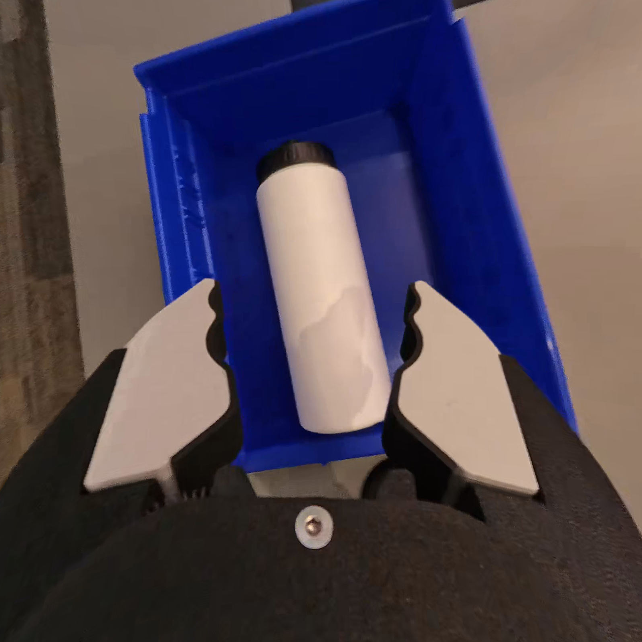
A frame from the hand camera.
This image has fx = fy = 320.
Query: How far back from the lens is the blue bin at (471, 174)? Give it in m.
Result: 0.206 m
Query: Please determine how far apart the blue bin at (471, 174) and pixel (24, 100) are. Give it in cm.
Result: 177.6 cm
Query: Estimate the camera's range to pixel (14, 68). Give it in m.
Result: 1.204 m
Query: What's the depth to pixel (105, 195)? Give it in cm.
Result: 32.1 cm
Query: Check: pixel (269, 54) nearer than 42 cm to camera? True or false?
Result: true
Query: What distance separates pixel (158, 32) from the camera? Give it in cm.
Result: 31.6 cm
